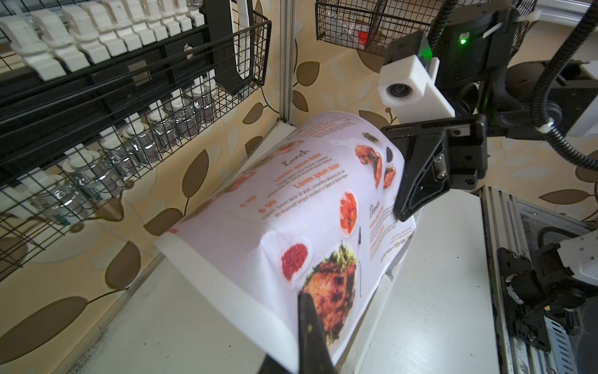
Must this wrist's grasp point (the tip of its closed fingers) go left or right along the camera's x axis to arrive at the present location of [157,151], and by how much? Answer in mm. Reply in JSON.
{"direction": "left", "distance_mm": 142}

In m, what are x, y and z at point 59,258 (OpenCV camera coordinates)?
(-0.364, 0.102, 0.316)

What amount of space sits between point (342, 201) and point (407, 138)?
15.5 centimetres

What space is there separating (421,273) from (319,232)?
510 mm

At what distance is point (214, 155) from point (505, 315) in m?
0.760

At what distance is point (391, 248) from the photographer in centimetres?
17.4

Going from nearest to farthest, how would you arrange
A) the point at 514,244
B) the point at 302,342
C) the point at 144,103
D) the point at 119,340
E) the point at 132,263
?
the point at 302,342
the point at 144,103
the point at 119,340
the point at 132,263
the point at 514,244

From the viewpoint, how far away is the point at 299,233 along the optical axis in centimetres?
9.9

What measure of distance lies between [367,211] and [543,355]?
59.6 cm

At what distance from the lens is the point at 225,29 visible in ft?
0.780

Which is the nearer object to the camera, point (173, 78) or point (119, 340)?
point (173, 78)

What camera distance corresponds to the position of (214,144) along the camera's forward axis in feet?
1.771

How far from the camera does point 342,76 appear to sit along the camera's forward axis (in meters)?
0.671

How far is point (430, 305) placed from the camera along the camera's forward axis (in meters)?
0.455

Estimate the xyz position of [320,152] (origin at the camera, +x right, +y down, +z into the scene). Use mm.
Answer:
(14, -21, 135)

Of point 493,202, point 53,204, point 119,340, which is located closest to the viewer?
point 53,204

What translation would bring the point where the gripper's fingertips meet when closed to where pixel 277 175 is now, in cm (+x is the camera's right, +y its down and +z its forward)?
(-1.2, -5.7, 2.2)

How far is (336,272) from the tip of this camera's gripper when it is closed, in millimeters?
28

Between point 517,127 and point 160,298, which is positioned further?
point 160,298

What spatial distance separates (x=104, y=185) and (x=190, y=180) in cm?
34.6

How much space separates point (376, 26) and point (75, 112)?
0.512 meters

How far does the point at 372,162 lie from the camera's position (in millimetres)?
153

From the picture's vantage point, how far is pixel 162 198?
0.448 m

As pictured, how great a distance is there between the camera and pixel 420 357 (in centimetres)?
39.9

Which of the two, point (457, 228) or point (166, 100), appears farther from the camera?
point (457, 228)

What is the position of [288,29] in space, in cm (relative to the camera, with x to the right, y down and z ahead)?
(-3.1, -44.6, 62.8)

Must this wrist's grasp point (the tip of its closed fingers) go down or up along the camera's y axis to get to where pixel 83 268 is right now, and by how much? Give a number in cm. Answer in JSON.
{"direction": "down", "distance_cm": 7.8}
